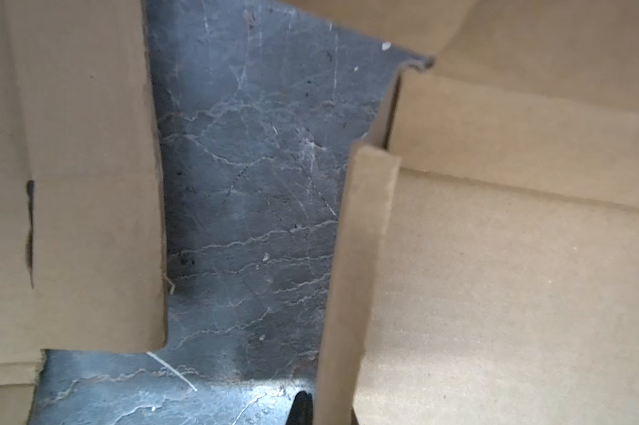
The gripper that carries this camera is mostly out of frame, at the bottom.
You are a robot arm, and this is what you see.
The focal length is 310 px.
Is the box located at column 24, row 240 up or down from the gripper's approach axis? up
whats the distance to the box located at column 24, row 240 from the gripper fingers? 4.2 inches
